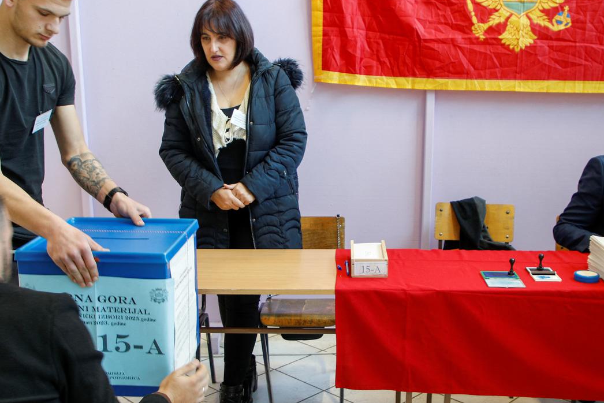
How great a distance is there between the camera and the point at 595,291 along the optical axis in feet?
6.98

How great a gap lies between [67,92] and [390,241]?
6.79ft

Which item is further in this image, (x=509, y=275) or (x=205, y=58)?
(x=205, y=58)

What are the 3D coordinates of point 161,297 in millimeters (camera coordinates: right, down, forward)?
(-294, 202, 1389)

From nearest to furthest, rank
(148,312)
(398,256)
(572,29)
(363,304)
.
(148,312) → (363,304) → (398,256) → (572,29)

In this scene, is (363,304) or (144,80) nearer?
(363,304)

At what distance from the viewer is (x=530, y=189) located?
3.60 meters

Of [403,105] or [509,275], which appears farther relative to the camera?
[403,105]

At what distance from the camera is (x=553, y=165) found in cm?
357

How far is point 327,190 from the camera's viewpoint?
11.8ft

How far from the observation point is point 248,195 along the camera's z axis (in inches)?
105

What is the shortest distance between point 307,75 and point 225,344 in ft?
4.88

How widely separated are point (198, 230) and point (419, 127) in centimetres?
138

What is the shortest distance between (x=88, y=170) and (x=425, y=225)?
6.81 ft

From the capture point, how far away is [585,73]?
11.1ft

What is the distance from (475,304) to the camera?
6.96 feet

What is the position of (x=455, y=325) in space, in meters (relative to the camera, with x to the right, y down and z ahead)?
(0.49, 0.39, 2.14)

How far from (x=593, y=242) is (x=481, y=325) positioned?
1.76 ft

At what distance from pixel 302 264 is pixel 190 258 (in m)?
0.82

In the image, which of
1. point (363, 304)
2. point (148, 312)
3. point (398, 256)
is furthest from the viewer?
point (398, 256)

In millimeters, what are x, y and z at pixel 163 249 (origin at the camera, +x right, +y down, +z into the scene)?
(-298, 103, 1430)

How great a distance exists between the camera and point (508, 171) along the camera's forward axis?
358cm

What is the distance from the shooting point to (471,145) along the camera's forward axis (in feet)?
11.7
